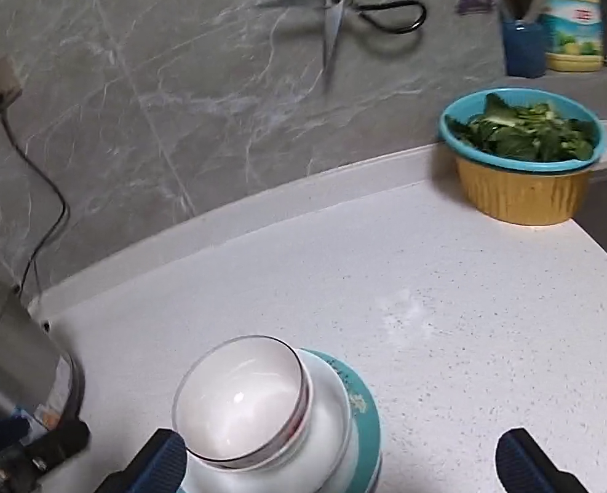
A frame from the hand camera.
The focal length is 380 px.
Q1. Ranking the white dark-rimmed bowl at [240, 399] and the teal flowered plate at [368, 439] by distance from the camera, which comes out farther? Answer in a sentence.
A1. Of the white dark-rimmed bowl at [240, 399] and the teal flowered plate at [368, 439], the one farther from the camera is the white dark-rimmed bowl.

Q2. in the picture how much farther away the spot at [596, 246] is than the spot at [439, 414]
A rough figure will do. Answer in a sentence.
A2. In this image, the spot at [596, 246] is behind the spot at [439, 414] by roughly 0.10 m.

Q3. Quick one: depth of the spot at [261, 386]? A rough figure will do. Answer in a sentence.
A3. The distance from the camera to the spot at [261, 386] is 0.31 m.

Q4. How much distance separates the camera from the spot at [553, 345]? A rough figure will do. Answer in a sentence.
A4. In this image, the depth of the spot at [553, 345] is roughly 0.32 m.

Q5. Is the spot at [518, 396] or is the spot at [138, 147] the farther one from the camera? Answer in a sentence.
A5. Depth comparison of the spot at [518, 396] and the spot at [138, 147]: the farther is the spot at [138, 147].

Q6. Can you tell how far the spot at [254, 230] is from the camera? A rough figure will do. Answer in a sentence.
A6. Relative to the camera, the spot at [254, 230] sits at a depth of 0.67 m.

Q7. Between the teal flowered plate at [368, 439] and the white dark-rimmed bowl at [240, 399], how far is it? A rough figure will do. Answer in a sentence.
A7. The distance of the white dark-rimmed bowl at [240, 399] from the teal flowered plate at [368, 439] is about 0.12 m.

